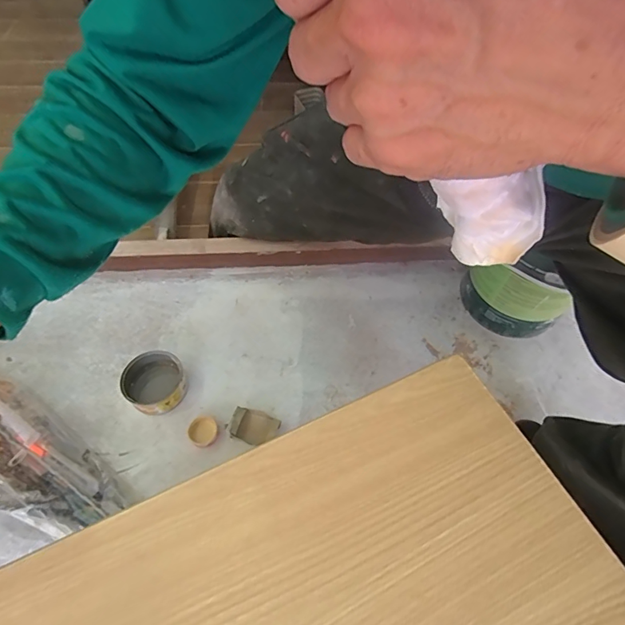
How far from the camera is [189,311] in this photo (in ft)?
2.332

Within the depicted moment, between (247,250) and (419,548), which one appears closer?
(419,548)

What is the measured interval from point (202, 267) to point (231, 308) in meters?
0.103

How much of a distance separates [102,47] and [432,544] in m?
0.348

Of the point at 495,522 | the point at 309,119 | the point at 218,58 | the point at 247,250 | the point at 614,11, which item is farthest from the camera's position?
the point at 247,250

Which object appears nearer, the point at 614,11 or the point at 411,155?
the point at 614,11

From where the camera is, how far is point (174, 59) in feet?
0.907

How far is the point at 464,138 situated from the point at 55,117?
25.4 cm

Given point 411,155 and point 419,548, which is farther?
point 419,548

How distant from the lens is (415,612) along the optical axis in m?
0.197

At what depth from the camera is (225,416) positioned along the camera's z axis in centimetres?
60.7

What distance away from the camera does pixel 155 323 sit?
69.7 cm

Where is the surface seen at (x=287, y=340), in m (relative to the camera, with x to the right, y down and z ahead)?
(-0.040, 0.044, 0.679)

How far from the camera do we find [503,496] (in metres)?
0.226

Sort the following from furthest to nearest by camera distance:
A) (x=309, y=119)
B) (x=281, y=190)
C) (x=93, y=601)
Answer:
(x=281, y=190) > (x=309, y=119) > (x=93, y=601)

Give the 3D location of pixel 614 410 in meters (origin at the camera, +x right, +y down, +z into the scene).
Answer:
(0.441, 0.142, 0.619)

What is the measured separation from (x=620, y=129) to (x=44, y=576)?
287 mm

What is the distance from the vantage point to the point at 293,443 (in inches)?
9.45

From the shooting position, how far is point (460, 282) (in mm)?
754

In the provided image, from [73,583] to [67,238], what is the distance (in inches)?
7.39

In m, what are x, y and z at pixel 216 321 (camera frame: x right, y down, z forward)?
(-0.159, 0.015, 0.701)

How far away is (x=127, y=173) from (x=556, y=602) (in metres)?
0.347

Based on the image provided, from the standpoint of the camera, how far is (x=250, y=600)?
7.81 inches
